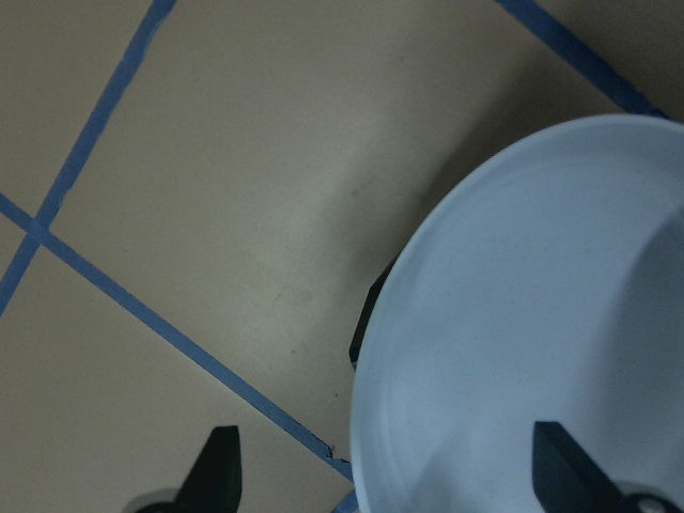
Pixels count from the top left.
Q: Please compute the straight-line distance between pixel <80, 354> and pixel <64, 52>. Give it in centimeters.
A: around 16.4 centimeters
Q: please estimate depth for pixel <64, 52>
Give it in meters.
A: around 0.243 meters
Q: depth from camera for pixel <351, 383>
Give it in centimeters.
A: around 26.7 centimeters
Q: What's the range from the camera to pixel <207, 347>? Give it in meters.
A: around 0.274 meters
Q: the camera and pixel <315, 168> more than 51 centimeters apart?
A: nope
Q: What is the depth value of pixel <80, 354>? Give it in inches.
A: around 11.3 inches
